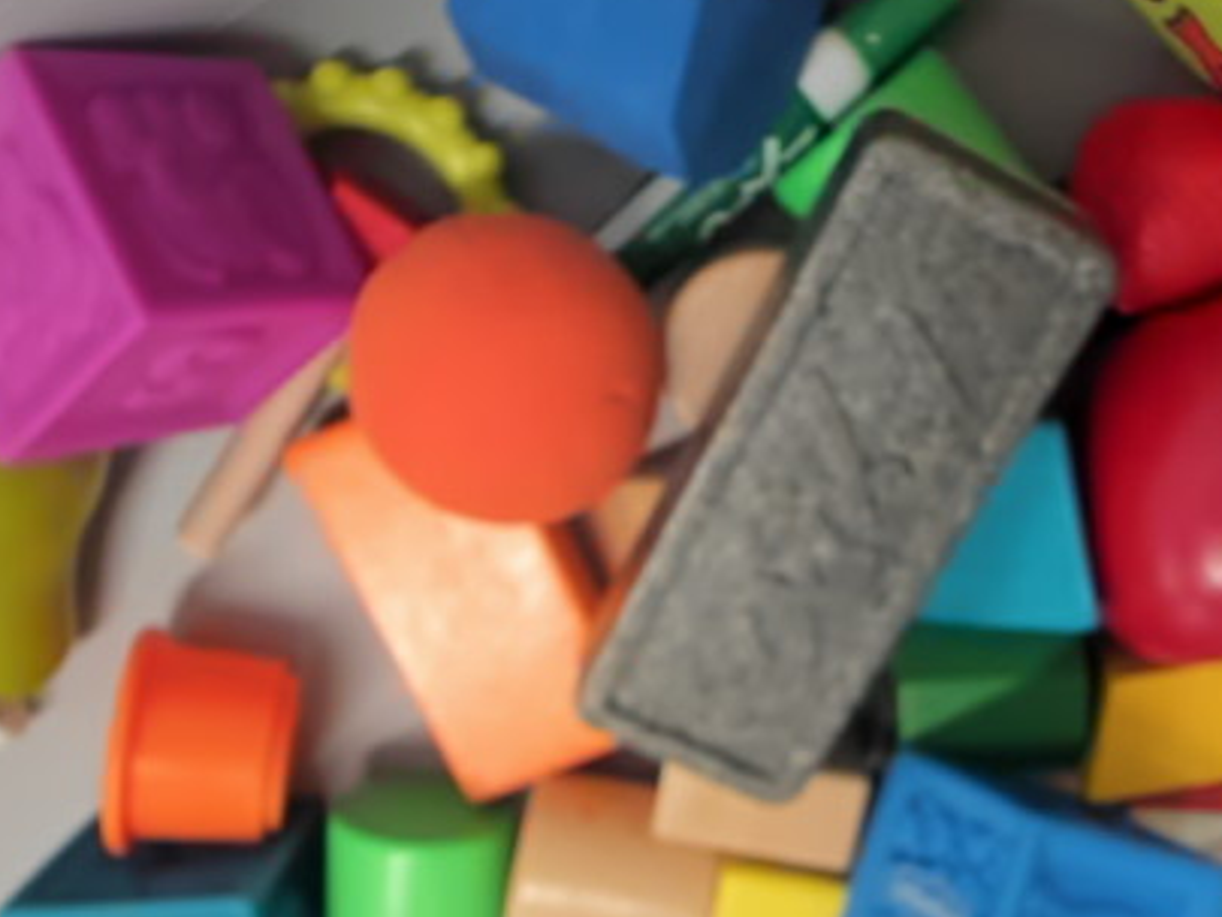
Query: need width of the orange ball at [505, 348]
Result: Approx. 5.5 centimetres
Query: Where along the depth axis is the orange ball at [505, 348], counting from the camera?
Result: Approx. 27.0 centimetres
